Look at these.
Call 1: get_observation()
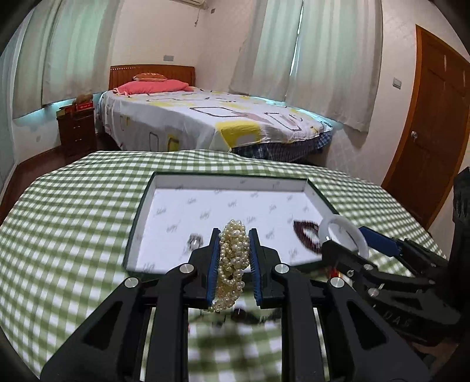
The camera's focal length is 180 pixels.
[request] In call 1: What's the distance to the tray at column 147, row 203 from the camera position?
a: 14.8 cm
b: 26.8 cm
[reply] b
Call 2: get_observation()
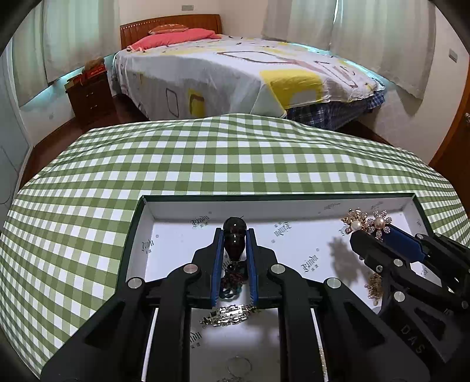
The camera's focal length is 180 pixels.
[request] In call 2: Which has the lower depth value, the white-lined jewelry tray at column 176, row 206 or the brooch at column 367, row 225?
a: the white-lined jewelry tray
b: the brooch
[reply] b
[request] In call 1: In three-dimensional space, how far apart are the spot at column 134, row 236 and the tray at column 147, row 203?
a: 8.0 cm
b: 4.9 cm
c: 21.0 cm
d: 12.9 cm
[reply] a
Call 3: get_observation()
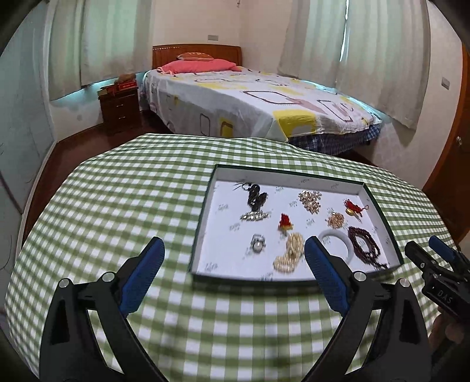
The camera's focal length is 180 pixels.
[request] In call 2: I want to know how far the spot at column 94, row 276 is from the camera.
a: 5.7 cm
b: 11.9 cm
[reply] b
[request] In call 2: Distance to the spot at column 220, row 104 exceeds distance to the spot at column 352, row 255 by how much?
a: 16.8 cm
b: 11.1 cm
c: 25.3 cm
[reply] c
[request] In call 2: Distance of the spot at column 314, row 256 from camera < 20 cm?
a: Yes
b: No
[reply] a
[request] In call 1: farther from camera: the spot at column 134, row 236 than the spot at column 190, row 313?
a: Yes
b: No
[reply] a
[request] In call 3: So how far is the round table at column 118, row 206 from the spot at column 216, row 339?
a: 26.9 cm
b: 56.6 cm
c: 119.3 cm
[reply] a
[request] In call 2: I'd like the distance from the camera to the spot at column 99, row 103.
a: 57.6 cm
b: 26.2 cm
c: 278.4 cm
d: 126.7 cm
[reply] d
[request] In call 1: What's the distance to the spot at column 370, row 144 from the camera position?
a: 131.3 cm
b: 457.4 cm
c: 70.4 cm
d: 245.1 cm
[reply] a
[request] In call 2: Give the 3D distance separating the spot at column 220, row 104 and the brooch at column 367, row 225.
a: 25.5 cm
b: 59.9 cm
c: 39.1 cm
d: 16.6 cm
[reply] c
